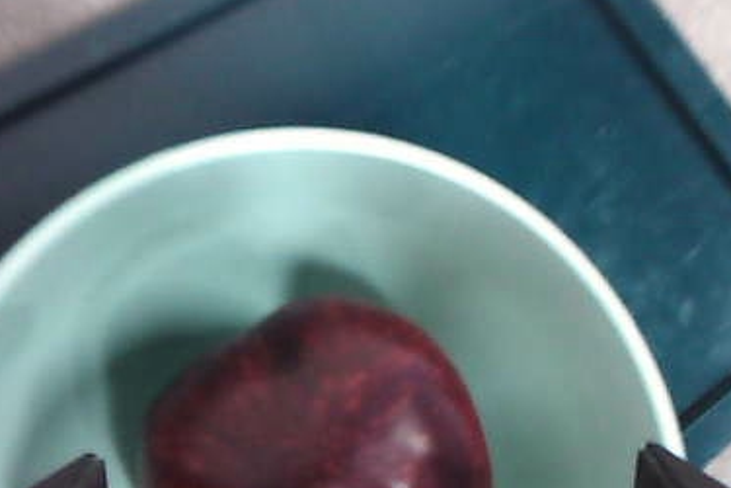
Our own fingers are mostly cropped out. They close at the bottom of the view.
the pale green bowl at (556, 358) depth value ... 16.5 cm
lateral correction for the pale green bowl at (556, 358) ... right
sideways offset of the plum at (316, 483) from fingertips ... left by 1.0 cm
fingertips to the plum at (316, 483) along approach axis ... 1.1 cm
